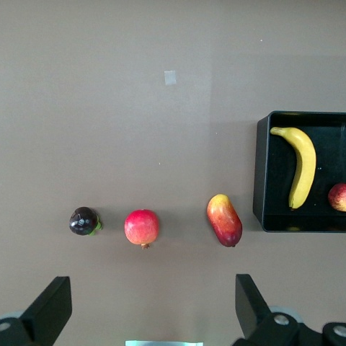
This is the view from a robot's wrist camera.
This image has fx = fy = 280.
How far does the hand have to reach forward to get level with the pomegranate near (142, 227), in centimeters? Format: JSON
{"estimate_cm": 42.6}
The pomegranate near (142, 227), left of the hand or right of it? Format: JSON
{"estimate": "left"}
